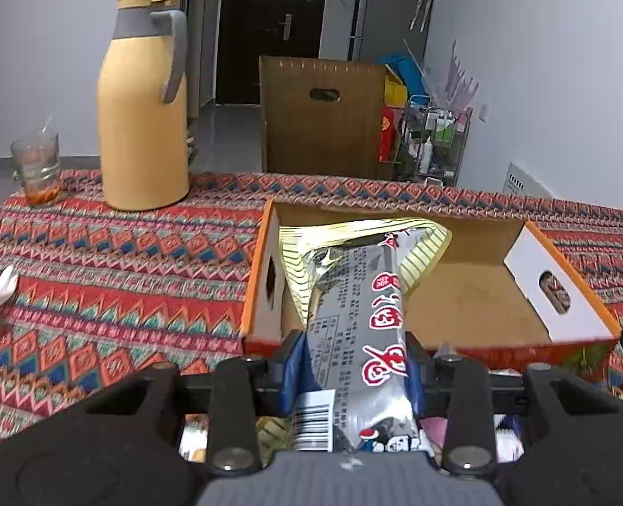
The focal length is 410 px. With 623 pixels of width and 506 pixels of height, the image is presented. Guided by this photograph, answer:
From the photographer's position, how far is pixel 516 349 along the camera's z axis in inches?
10.70

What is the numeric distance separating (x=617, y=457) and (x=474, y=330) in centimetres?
37.3

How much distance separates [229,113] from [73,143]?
1968 millimetres

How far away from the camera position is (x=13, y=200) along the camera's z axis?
1.864 feet

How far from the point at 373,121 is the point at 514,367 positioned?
106.6 cm

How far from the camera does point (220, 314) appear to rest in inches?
15.52

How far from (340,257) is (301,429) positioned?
89mm

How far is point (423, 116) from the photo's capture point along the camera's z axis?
1996 mm

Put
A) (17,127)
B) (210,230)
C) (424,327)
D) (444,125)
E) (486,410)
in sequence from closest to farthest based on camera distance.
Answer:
(486,410)
(424,327)
(210,230)
(444,125)
(17,127)

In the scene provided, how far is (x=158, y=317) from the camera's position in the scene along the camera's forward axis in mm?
380

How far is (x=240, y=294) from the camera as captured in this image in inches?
16.72

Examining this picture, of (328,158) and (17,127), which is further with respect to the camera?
(17,127)

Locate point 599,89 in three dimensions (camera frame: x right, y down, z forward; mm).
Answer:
(901, -521, 970)

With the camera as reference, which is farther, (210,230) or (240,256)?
(210,230)

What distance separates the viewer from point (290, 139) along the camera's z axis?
1167 millimetres

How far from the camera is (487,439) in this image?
0.063m

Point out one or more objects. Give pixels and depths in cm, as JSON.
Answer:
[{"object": "red patterned tablecloth", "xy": [105, 269], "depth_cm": 43.6}, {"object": "cardboard box", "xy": [474, 290], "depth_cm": 45.8}, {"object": "silver snack packet", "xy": [359, 312], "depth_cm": 14.8}]

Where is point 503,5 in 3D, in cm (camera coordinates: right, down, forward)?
(90.1, -120.0, 153.1)
